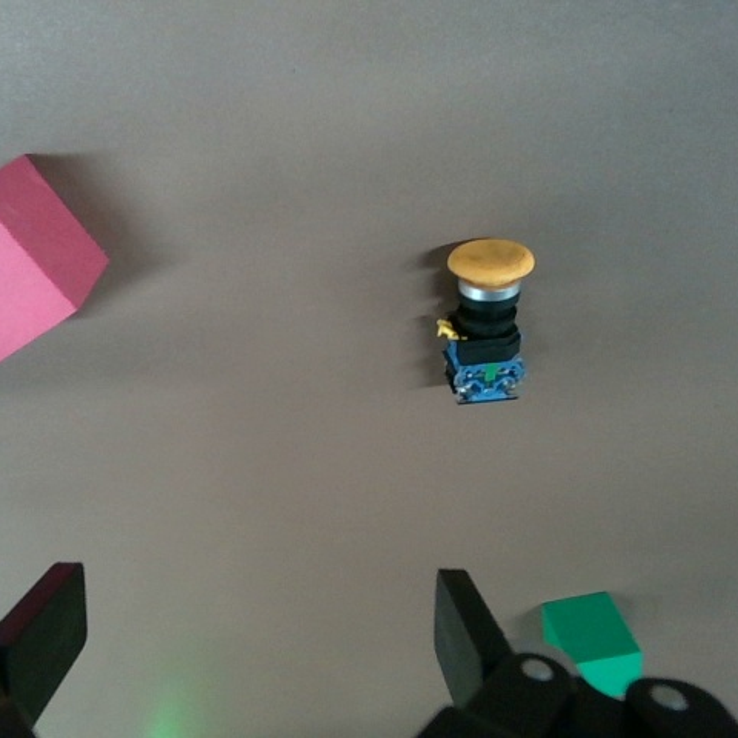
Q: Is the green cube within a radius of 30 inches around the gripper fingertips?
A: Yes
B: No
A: A
